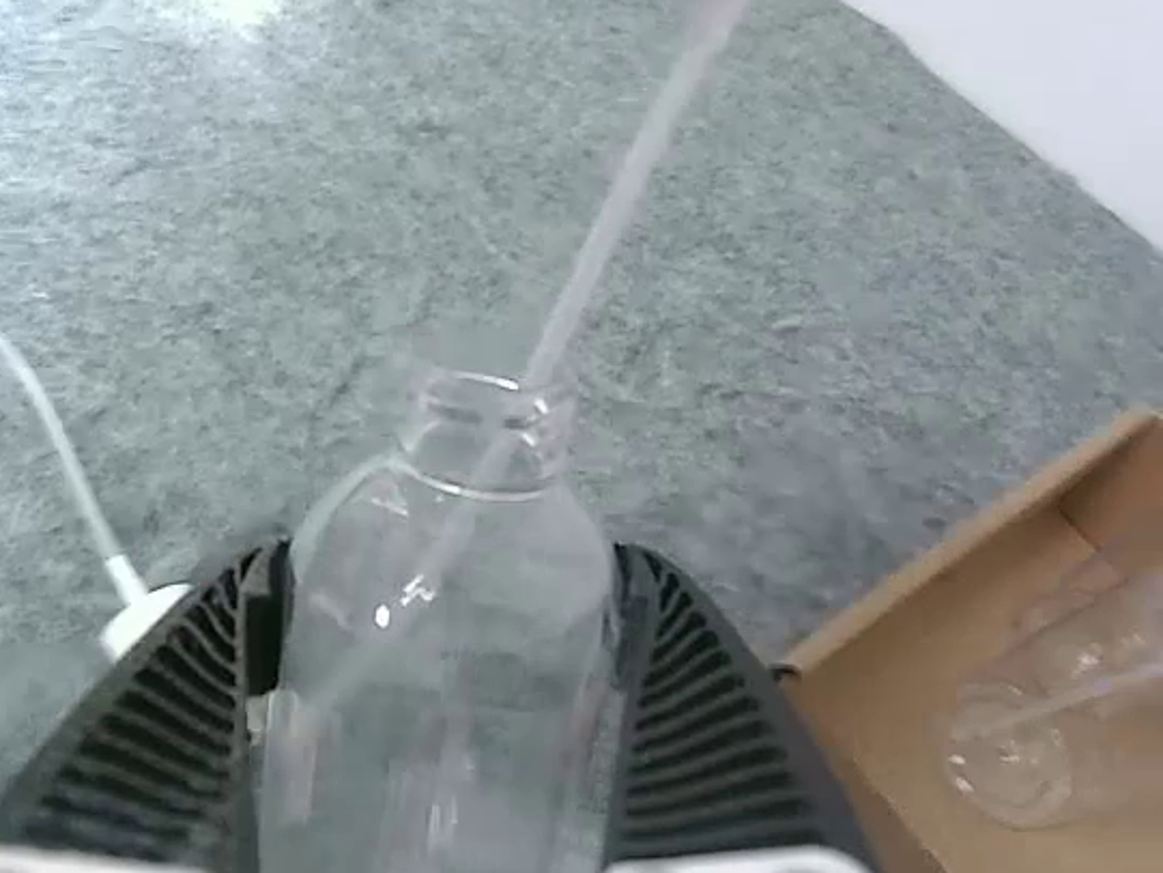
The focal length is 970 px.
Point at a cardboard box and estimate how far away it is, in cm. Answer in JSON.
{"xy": [884, 669], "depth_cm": 27.6}
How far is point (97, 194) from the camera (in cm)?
32.6
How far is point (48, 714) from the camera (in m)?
0.236
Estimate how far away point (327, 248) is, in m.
0.326
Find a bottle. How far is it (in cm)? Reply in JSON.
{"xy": [448, 650], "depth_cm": 13.0}
